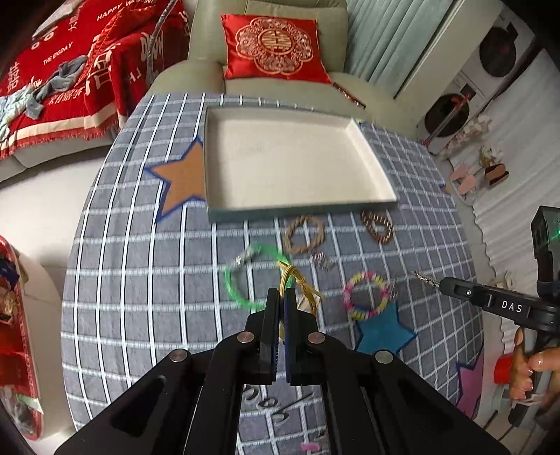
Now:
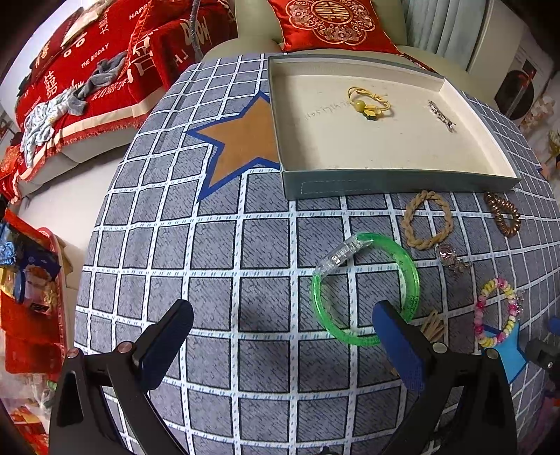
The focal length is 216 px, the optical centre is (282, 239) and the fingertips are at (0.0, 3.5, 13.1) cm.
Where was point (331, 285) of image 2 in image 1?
[237, 276]
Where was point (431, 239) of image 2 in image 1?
[304, 247]
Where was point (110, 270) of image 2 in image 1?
[91, 272]
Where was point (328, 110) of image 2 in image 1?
[249, 153]
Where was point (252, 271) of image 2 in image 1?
[191, 267]
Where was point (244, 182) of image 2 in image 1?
[184, 211]
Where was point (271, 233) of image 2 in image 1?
[201, 244]
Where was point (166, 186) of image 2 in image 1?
[131, 212]
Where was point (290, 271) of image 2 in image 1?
[213, 266]
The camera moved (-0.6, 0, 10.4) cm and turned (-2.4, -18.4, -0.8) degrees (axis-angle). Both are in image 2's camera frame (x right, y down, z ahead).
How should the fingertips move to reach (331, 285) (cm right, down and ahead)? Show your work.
Match in image 1: (237, 276)
Lens distortion: too large to triangulate
Depth by eye ≈ 13.9 cm
Right of the camera ≈ 3.3 cm
Down from the camera ≈ 3.1 cm
From the fingertips = (right, down, depth) - fingertips = (3.3, 3.1, 13.9) - (0.0, 3.5, 13.1) = (3.3, -0.4, 0.8) cm
If I closed now, would that point be between the fingertips? maybe
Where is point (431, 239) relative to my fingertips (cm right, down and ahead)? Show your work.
Match in image 1: (304, 247)
Lens distortion: too large to triangulate
Depth by eye ≈ 13.8 cm
Right of the camera ≈ 11.4 cm
Down from the camera ≈ 0.0 cm
From the fingertips = (right, down, depth) - fingertips = (11.4, 0.0, 13.8) - (0.0, 3.5, 13.1) = (11.4, -3.5, 0.7) cm
If I closed now, would that point be between the fingertips? no
